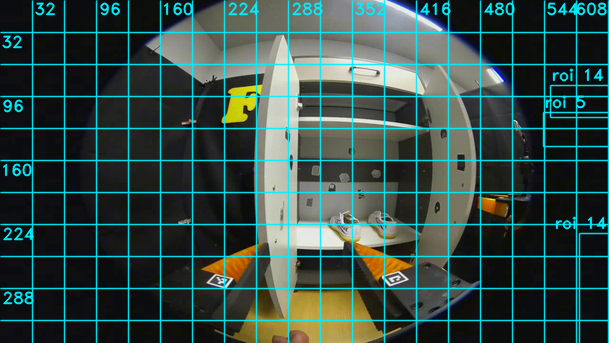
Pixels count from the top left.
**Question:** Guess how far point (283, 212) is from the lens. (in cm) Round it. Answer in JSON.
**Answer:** {"result_cm": 28}

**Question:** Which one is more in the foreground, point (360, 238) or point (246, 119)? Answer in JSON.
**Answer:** {"result": "point (360, 238)"}

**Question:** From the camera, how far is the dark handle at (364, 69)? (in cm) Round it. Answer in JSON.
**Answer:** {"result_cm": 39}

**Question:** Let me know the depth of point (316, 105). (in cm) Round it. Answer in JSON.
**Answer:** {"result_cm": 68}

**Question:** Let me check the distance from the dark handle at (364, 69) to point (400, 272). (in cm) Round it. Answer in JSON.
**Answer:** {"result_cm": 62}

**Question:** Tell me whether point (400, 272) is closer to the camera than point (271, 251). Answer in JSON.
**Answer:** {"result": true}

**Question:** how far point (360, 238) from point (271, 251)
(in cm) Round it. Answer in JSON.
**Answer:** {"result_cm": 39}

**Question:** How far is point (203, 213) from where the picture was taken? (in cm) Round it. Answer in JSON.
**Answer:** {"result_cm": 79}

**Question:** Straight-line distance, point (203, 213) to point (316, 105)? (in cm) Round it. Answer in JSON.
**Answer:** {"result_cm": 98}

